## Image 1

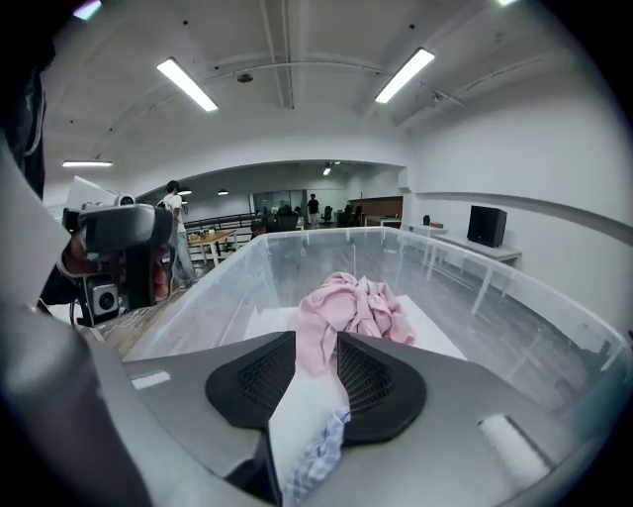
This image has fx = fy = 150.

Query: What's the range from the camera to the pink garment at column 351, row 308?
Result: 14.4 in
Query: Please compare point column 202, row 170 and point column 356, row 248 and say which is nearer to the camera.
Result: point column 356, row 248
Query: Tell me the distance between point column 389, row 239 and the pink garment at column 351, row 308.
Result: 10.2 in
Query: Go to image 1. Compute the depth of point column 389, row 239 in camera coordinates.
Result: 18.1 in
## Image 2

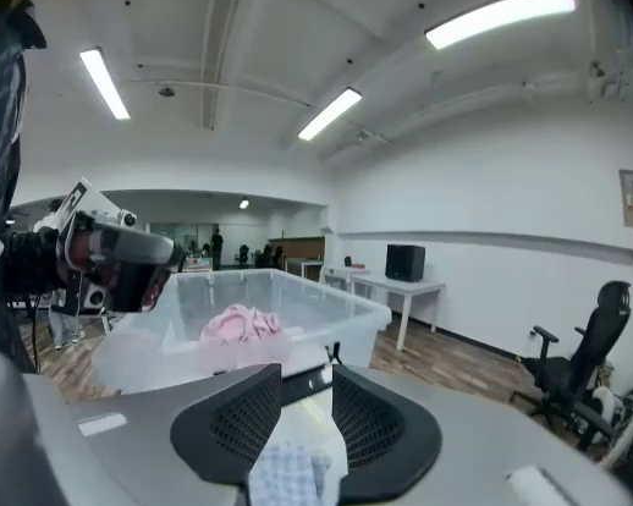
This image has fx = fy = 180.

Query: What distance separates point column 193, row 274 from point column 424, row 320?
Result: 118.9 in
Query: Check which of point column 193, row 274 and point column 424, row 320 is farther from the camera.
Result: point column 424, row 320
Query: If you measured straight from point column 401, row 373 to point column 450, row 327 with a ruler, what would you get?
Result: 50.2 in
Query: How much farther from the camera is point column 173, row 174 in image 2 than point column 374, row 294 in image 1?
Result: 89.6 in
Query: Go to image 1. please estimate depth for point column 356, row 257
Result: 19.3 in
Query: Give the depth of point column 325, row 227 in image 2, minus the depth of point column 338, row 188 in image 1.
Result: -34.1 in
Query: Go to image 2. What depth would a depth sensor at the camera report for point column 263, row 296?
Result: 30.0 in
